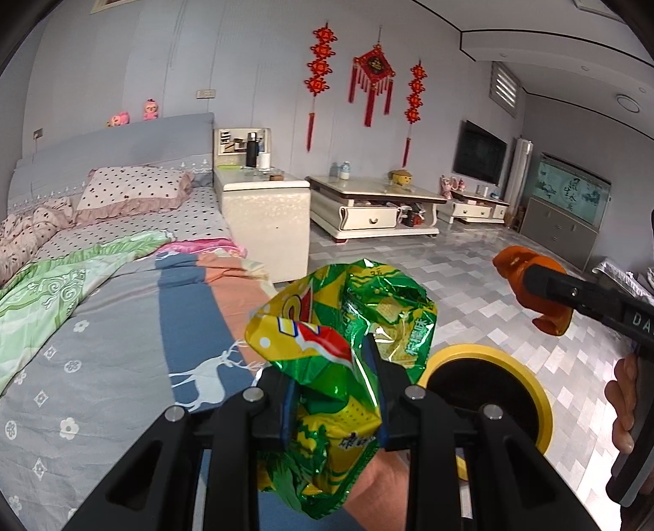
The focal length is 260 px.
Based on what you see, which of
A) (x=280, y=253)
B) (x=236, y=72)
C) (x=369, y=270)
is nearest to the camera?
(x=369, y=270)

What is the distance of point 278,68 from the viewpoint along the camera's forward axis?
1820 millimetres

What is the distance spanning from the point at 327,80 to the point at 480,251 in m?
2.42

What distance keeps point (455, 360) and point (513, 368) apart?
129 mm

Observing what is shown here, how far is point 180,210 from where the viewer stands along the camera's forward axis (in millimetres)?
1228

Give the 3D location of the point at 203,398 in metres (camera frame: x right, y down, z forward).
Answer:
(-0.179, 0.189, 0.312)

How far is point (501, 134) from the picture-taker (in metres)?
3.48

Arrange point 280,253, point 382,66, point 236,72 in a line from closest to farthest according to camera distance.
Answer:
1. point 280,253
2. point 236,72
3. point 382,66

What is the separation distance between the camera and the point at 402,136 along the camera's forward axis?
2719 mm

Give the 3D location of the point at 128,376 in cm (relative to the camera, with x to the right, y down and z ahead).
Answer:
(-33.9, 18.1, 31.8)

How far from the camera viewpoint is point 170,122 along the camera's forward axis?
60.18 inches

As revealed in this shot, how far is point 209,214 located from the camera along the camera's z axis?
1140 millimetres

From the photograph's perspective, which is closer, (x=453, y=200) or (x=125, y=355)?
(x=125, y=355)

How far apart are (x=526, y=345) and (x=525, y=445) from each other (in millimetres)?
1725

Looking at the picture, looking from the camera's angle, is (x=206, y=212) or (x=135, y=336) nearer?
(x=135, y=336)

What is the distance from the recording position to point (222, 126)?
188.5cm

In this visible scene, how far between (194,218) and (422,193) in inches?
86.91

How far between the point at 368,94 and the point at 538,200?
147.94 inches

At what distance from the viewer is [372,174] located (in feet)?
9.17

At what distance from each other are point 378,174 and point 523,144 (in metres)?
3.47

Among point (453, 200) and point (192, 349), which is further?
point (453, 200)

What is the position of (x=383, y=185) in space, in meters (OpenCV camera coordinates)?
(0.552, -0.791, 2.471)

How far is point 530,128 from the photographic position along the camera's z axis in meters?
3.48
